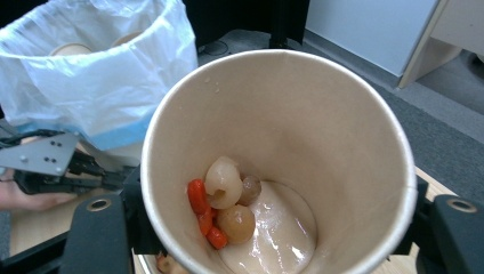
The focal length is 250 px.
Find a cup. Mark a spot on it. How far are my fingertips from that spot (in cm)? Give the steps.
Where the fingertips would meet: pixel (260, 155), depth ≈ 11.2 cm
Cup: pixel (271, 107), depth ≈ 11.8 cm
Forward = object depth - fingertip depth = 11.8 - 11.2 = 0.6 cm
Right of the fingertips ≈ 0.5 cm
Down from the fingertips ≈ -2.2 cm
Distance = √(forward² + right² + down²) = √(0.6² + 0.5² + (-2.2)²) = 2.3 cm
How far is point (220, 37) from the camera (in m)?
1.73
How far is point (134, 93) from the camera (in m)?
0.27
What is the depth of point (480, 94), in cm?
139.0
